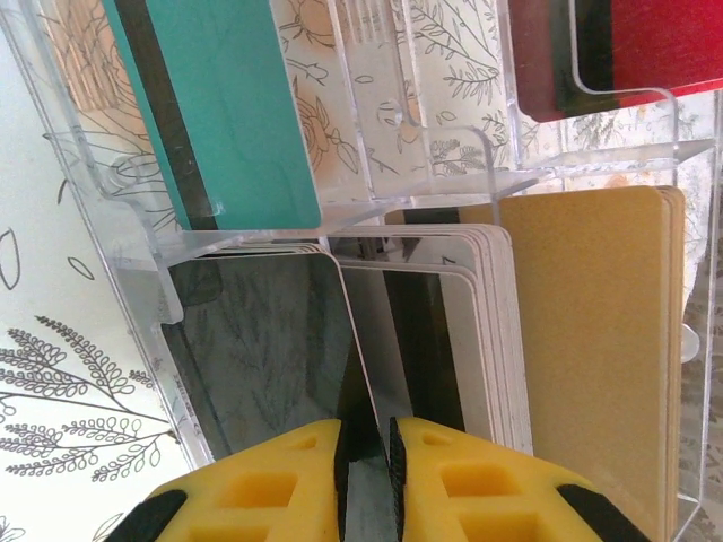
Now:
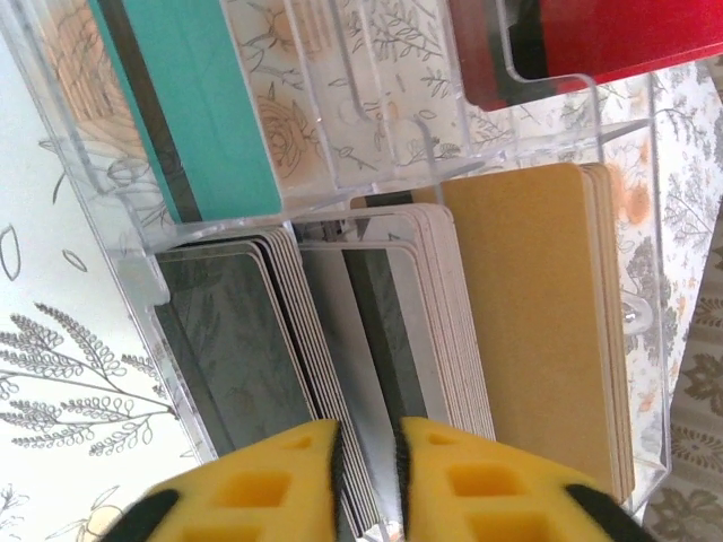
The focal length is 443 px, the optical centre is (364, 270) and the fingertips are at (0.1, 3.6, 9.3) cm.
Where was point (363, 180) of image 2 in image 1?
[400, 191]
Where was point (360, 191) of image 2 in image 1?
[399, 204]
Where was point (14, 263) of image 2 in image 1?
[12, 271]
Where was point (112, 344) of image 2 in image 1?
[119, 360]
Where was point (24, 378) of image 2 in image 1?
[21, 399]
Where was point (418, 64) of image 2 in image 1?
[440, 63]
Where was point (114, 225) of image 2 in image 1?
[118, 230]
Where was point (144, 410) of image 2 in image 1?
[152, 430]
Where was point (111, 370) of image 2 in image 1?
[117, 388]
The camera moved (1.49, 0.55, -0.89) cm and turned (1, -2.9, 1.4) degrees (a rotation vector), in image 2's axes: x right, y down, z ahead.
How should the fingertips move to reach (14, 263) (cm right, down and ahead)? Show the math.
In image 1: (12, 271)
Lens distortion: small
Without the rotation = (12, 271) rotated by (-1, 2.9, -1.4) degrees = (47, 287)
Disparity in x = 47 - 14 = 33 px
Pixels from centre = 47 - 364 = -317 px
Depth = (focal length * move right - pixels from centre * move ahead) / disparity = (443 * 1.49 - (-317) * (-0.89)) / 33 = (660.07 - 282.13) / 33 = 377.94 / 33 = 11.5 cm
Right of the camera: about -9.3 cm
Down from the camera: about -0.2 cm
Offset = (right, down, depth) - fingertips = (-9.3, -0.2, 11.5) - (0.1, 3.6, 9.3) = (-9.4, -3.8, 2.2) cm
Between the fingers? no
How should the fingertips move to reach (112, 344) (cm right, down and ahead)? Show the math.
In image 1: (119, 360)
Lens distortion: small
Without the rotation = (119, 360) rotated by (-1, 2.9, -1.4) degrees = (149, 371)
Disparity in x = 149 - 112 = 37 px
Pixels from centre = 149 - 364 = -215 px
Depth = (focal length * move right - pixels from centre * move ahead) / disparity = (443 * 1.49 - (-215) * (-0.89)) / 37 = (660.07 - 191.35) / 37 = 468.72 / 37 = 12.7 cm
Right of the camera = (x - centre x) * depth / focal length = (112 - 364) * 12.7 / 443 = -7.2 cm
Down from the camera = (y - centre y) * depth / focal length = (344 - 270) * 12.7 / 443 = 2.1 cm
Offset = (right, down, depth) - fingertips = (-7.2, 2.1, 12.7) - (0.1, 3.6, 9.3) = (-7.3, -1.5, 3.4) cm
Between the fingers? no
